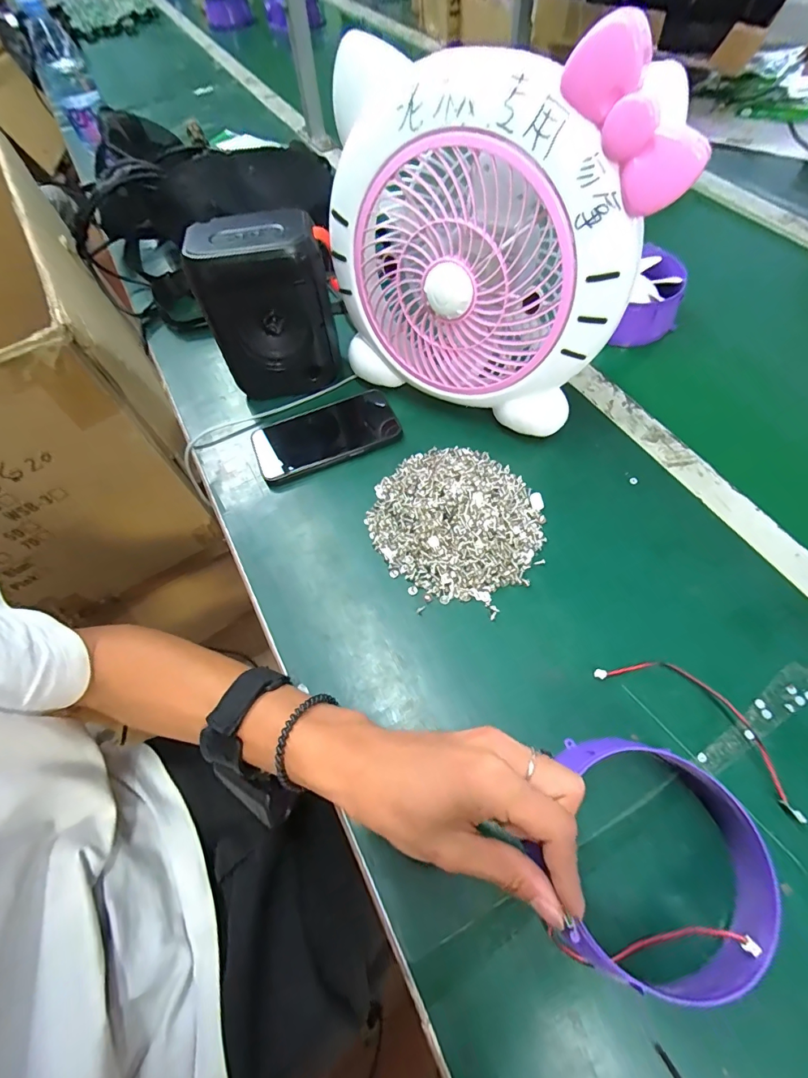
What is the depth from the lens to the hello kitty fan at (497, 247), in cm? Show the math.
Edge pixels: (518, 49), (521, 434)
Physical size across the line of sight ≈ 32.2 cm
Size in pixels = √((521 − 518)² + (434 − 49)²) = 385 px
Focal length ≈ 440 px
Distance = focal length × physical size ÷ size in pixels = 440 × 32.2 ÷ 385 = 36.8 cm
